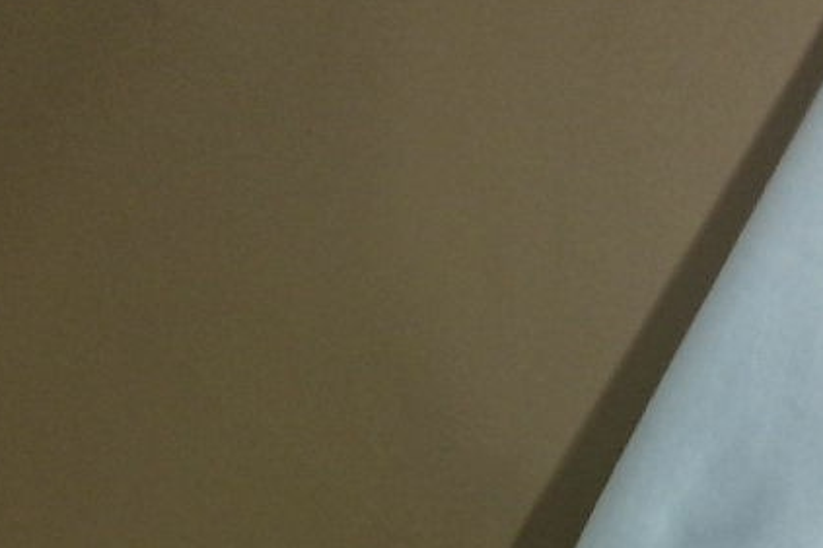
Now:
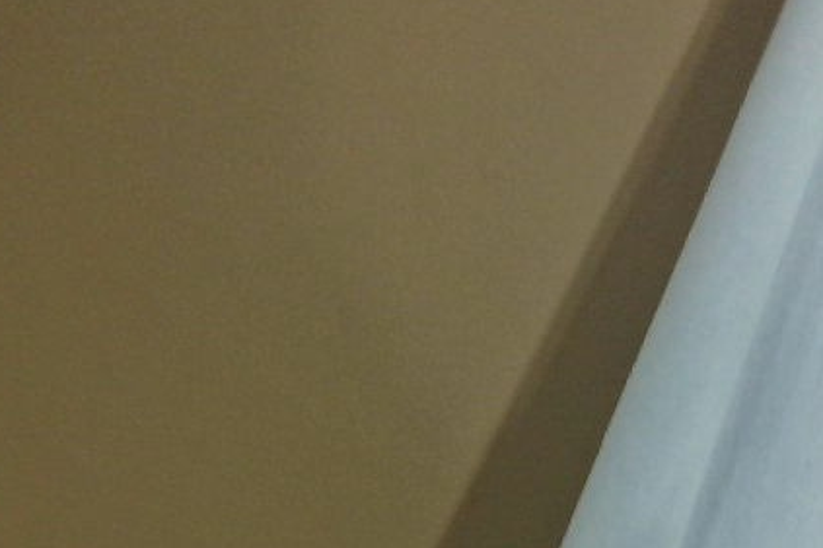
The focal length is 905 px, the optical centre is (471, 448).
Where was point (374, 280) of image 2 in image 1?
[441, 367]
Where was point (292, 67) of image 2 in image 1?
[360, 139]
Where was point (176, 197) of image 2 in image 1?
[233, 276]
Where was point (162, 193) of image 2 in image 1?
[219, 272]
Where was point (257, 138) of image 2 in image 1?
[321, 215]
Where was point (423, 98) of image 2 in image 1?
[497, 173]
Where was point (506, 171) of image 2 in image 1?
[585, 252]
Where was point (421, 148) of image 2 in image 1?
[494, 226]
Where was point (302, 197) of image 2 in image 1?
[367, 277]
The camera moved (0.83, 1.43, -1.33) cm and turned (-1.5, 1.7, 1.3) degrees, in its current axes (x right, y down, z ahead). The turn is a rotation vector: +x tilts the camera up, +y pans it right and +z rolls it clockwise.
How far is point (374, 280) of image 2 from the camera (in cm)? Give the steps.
Match in image 1: (441, 367)
Lens distortion: small
With the camera's turn undone = (441, 367) rotated by (1.5, -1.7, -1.3) degrees = (412, 344)
Disparity in y = 344 - 280 = 64 px
Pixels from centre = 344 - 448 = -104 px
Depth = (focal length * move down - pixels from centre * move ahead) / disparity = (905 * 1.43 - (-104) * (-1.33)) / 64 = (1294.15 - 138.32) / 64 = 1155.83 / 64 = 18.1 cm
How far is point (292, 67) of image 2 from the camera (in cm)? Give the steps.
Match in image 1: (360, 139)
Lens distortion: small
With the camera's turn undone = (360, 139) rotated by (1.5, -1.7, -1.3) degrees = (324, 114)
Disparity in y = 114 - 67 = 47 px
Pixels from centre = 114 - 448 = -334 px
Depth = (focal length * move down - pixels from centre * move ahead) / disparity = (905 * 1.43 - (-334) * (-1.33)) / 47 = (1294.15 - 444.22) / 47 = 849.93 / 47 = 18.1 cm
